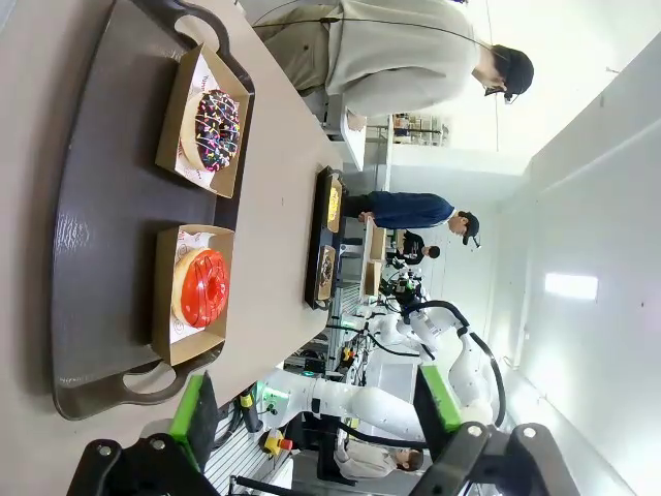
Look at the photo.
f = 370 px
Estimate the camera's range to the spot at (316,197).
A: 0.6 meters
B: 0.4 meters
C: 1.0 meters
C

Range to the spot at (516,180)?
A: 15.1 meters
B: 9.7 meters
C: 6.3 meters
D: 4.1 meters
D

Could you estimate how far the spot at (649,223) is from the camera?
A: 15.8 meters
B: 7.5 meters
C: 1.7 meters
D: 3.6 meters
C

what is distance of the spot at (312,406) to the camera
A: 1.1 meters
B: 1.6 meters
A

